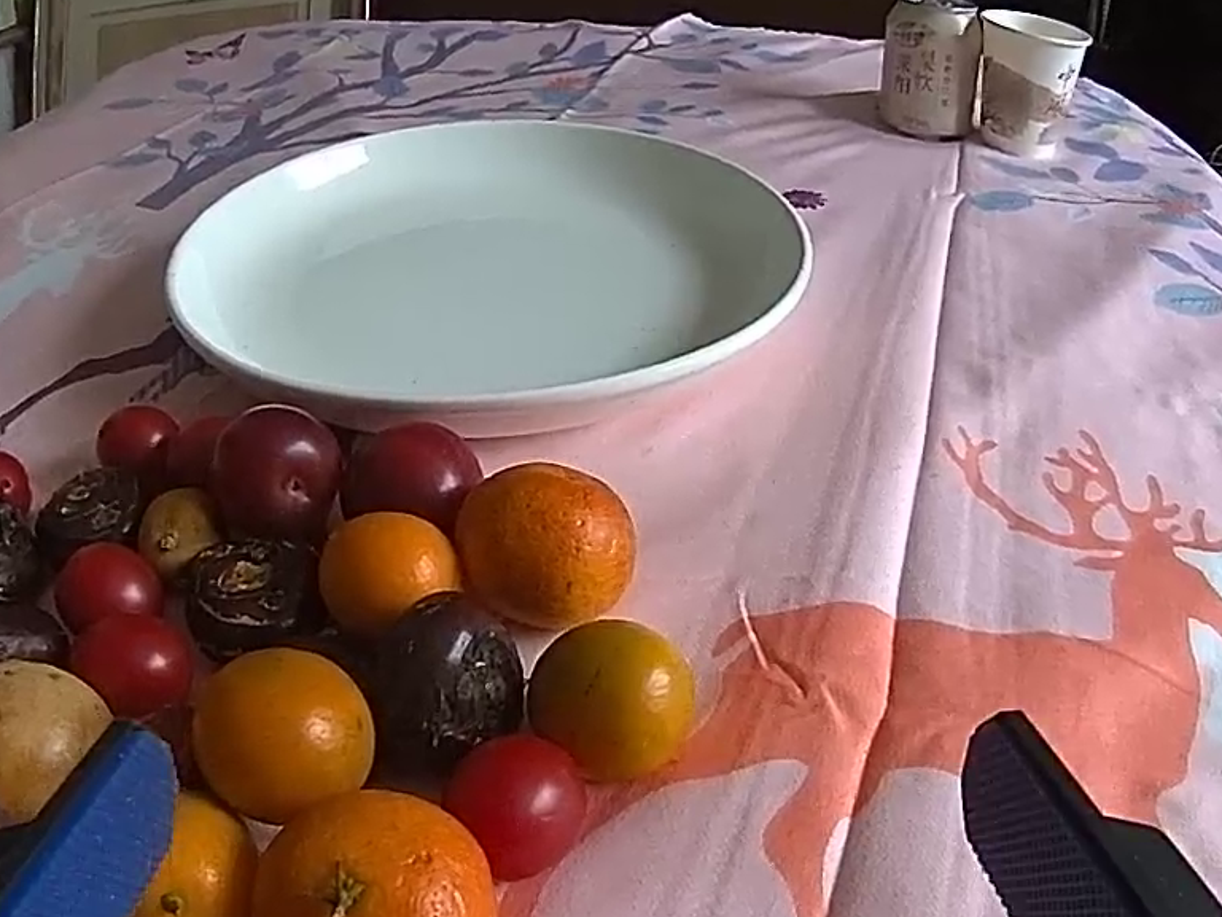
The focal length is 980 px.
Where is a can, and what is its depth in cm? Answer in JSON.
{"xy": [934, 43], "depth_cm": 55.0}
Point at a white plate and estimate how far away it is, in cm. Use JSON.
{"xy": [484, 274], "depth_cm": 41.4}
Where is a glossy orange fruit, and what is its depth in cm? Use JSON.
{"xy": [377, 898], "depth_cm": 15.1}
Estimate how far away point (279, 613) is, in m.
0.24
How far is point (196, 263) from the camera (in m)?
0.38
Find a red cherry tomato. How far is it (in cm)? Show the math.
Pixel: (519, 792)
Edges: (482, 744), (561, 855)
Size in the image = √((561 − 482)² + (855 − 744)²) = 136 px
Physical size ≈ 2.8 cm
Depth = focal length × physical size / size in the image = 980 × 2.8 / 136 = 20.2 cm
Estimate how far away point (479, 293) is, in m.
0.40
